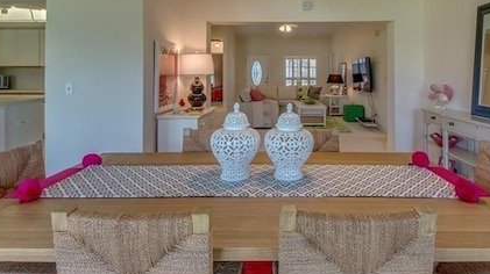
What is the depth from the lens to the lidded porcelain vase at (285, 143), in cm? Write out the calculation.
Edge pixels: (279, 115), (301, 180)
Physical size across the view ≈ 30.2 cm
Size in the image = √((301 − 279)² + (180 − 115)²) = 69 px
Focal length ≈ 360 px
Distance from the camera = focal length × physical size ÷ size in the image = 360 × 30.2 ÷ 69 = 157.6 cm
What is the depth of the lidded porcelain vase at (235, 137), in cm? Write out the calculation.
Edge pixels: (245, 114), (221, 180)
Physical size across the view ≈ 31.0 cm
Size in the image = √((245 − 221)² + (180 − 114)²) = 70 px
Distance from the camera = focal length × physical size ÷ size in the image = 360 × 31.0 ÷ 70 = 159.4 cm
